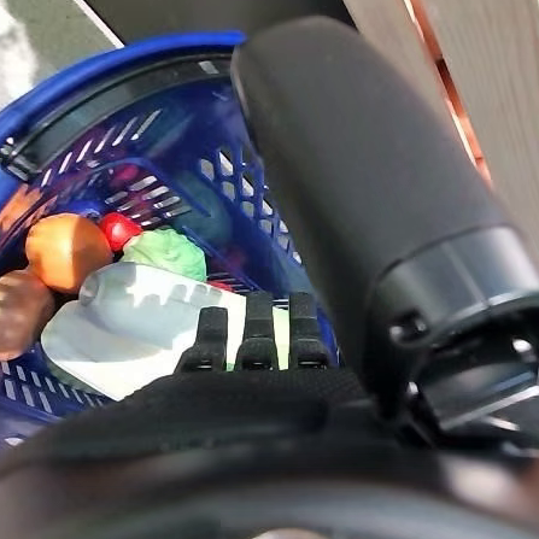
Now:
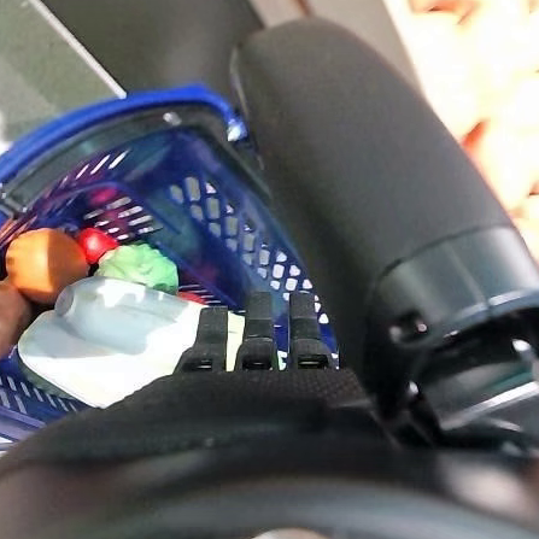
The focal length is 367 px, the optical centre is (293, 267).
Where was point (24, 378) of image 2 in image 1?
[49, 373]
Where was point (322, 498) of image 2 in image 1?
on the gripper
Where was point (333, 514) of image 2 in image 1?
on the gripper
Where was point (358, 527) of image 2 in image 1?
on the gripper
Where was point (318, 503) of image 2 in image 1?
on the gripper
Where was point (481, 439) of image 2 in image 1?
on the gripper
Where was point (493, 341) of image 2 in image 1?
on the gripper
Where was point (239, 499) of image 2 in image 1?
on the gripper
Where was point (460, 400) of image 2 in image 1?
on the gripper
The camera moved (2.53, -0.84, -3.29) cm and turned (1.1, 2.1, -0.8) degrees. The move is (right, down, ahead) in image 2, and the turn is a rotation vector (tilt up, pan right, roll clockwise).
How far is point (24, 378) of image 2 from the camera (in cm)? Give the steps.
Same point in image 1: (49, 373)
Lens distortion: small
Corrected for the turn = (49, 373) rotated by (-1.1, -2.1, 0.8) degrees = (26, 380)
Shift in x = 26 − 24 = 2 px, too small to triangulate
Depth by eye ≈ 32.8 cm
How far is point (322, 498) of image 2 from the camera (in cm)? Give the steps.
Same point in image 1: it moves with the camera, so can't triangulate
Depth by eye ≈ 4.9 cm
